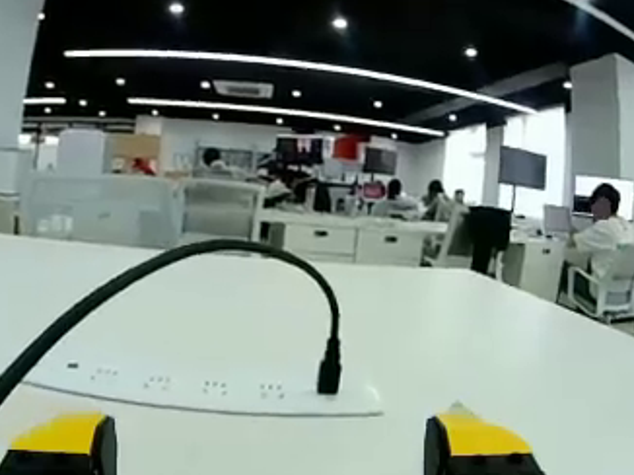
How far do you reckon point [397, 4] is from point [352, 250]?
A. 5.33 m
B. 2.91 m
B
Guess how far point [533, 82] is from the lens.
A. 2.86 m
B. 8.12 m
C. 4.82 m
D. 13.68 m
C
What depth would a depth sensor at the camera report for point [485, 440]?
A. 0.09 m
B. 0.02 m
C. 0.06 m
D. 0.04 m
A
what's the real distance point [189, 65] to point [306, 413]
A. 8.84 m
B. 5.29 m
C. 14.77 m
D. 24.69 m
B
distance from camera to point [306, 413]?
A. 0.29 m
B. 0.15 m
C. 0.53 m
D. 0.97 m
A
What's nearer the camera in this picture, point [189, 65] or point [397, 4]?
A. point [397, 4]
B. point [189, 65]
A
